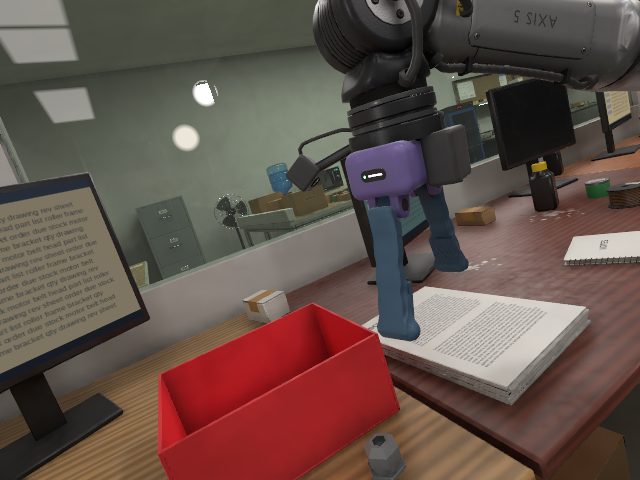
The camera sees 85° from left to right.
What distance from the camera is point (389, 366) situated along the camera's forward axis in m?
0.550

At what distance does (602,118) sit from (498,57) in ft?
5.527

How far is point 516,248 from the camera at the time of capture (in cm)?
87.6

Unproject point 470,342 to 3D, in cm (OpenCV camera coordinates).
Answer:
(21.5, 14.7, 50.4)

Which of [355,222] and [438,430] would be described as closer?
[438,430]

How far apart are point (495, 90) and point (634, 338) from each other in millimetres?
1085

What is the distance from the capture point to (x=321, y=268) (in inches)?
46.64

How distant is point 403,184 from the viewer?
226 mm

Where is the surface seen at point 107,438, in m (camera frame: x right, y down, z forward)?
(-0.361, 0.338, 0.598)

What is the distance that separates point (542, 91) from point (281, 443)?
5.055 ft

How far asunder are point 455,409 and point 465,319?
0.181 m

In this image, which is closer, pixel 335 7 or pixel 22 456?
pixel 335 7

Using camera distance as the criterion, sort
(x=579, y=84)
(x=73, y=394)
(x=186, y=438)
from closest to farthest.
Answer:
1. (x=579, y=84)
2. (x=186, y=438)
3. (x=73, y=394)

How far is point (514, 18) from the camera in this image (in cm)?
24.6

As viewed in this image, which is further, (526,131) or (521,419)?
(526,131)

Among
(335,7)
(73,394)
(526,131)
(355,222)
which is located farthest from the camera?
(526,131)

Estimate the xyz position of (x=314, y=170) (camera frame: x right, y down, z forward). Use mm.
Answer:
(-4, -57, 287)

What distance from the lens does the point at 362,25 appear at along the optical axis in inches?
8.22

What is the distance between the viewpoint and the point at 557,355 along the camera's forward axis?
0.455m

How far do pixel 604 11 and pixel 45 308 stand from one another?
852mm

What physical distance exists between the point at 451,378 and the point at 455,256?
9.08 inches

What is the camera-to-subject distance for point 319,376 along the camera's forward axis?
0.399m

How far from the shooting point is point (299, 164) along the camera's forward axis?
0.948ft
